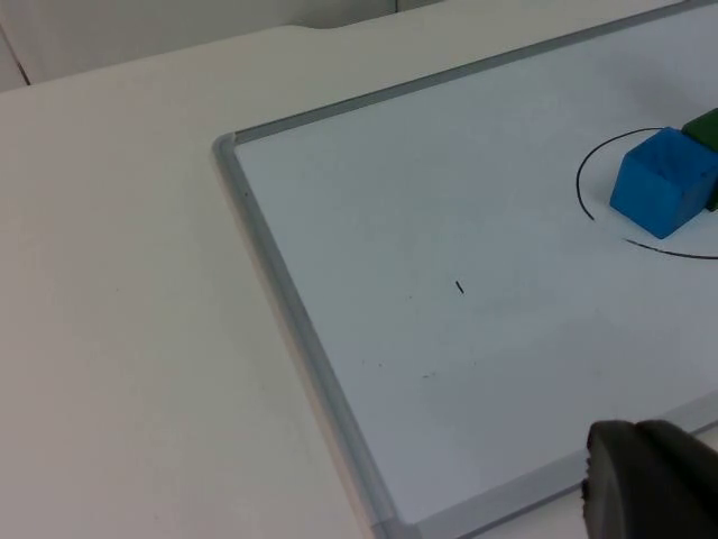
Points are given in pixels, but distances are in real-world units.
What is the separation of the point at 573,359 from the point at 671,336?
68mm

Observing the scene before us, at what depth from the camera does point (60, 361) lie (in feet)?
1.533

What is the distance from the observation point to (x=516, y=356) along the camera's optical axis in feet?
1.479

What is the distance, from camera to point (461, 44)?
0.693 meters

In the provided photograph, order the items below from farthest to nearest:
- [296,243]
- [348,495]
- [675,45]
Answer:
[675,45], [296,243], [348,495]

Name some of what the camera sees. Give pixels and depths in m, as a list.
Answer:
- blue cube (664,183): 0.479 m

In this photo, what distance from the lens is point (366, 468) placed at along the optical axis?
406 millimetres

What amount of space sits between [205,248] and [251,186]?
74mm

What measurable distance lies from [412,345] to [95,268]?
246 millimetres

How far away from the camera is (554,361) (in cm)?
44.8

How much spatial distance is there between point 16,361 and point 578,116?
48.7 centimetres

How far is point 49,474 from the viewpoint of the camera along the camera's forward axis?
0.414 metres

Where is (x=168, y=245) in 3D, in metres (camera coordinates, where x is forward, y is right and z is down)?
(0.533, -0.150, -0.028)

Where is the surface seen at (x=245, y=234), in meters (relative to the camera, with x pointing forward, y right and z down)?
(0.537, -0.092, -0.037)

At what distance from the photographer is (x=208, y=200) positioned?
0.563 meters

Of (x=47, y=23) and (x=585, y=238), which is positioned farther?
(x=47, y=23)

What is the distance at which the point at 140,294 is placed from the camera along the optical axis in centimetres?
50.2
